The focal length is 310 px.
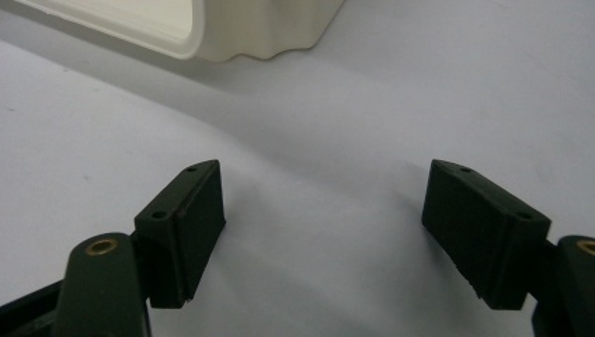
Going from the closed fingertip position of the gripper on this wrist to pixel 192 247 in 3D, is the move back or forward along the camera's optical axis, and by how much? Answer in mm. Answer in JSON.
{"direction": "back", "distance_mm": 42}

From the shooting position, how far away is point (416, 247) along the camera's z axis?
10.2 centimetres

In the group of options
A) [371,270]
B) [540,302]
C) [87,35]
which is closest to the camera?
[540,302]

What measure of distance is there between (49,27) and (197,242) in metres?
0.159

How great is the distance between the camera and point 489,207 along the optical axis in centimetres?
6.8

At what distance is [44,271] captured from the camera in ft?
0.305

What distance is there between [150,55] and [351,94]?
97 millimetres

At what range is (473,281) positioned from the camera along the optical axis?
72 mm

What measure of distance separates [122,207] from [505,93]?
0.163 meters

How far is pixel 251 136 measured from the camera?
123 millimetres

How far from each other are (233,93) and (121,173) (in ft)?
0.182

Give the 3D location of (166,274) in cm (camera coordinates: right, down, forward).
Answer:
(-2.8, 2.2, 6.4)

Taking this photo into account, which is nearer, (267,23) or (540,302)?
(540,302)

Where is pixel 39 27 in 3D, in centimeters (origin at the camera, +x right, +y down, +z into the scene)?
(-13.1, -7.2, 15.5)

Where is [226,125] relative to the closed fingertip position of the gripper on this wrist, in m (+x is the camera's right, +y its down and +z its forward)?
(-0.038, -0.024, 0.013)

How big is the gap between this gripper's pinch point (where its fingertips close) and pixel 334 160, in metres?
0.012

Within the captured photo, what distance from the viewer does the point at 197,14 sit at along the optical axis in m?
0.100

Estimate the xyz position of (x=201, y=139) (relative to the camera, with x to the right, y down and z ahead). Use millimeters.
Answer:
(-39, -11, 123)

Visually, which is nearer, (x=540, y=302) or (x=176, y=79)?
(x=540, y=302)

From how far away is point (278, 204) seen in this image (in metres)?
0.110

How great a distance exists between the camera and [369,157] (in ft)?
0.388

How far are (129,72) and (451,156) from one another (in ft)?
0.475

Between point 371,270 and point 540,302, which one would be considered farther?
point 371,270

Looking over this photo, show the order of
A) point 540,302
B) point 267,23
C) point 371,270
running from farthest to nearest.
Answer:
point 267,23 → point 371,270 → point 540,302

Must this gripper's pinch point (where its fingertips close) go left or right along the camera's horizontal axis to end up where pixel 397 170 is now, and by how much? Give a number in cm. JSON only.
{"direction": "right", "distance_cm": 2.9}

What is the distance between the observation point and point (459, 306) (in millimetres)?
94
